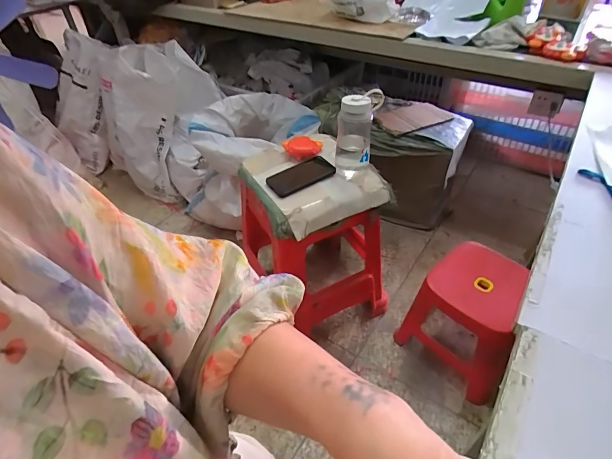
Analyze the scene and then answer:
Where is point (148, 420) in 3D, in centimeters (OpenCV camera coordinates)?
(-8.9, 10.8, 21.2)

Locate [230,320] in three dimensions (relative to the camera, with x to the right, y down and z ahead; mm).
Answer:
(-57, 69, 282)

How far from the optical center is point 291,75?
176.2 cm

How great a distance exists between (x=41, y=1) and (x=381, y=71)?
5.278 ft

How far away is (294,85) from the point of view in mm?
1780

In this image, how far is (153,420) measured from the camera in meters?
0.215

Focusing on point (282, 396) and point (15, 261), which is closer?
point (15, 261)

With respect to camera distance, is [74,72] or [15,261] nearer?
[15,261]

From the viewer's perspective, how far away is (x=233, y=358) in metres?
0.271

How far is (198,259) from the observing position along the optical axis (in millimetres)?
320

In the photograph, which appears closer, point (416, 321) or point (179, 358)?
point (179, 358)

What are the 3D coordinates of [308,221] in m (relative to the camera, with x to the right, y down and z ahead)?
(0.005, -0.018, 0.887)

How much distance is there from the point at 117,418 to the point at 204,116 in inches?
53.27

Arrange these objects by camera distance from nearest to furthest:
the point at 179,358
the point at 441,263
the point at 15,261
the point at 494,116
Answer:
1. the point at 15,261
2. the point at 179,358
3. the point at 441,263
4. the point at 494,116

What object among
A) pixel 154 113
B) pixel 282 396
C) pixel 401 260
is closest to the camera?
pixel 282 396

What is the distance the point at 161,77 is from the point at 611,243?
1589 millimetres

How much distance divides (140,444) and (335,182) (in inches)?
30.87

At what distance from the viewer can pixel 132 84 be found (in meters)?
1.535

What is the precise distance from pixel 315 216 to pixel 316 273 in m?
0.548

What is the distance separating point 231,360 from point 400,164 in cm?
125.0

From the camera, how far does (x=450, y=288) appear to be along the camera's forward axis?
1019mm

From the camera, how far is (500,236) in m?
1.682

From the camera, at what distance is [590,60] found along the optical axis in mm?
937
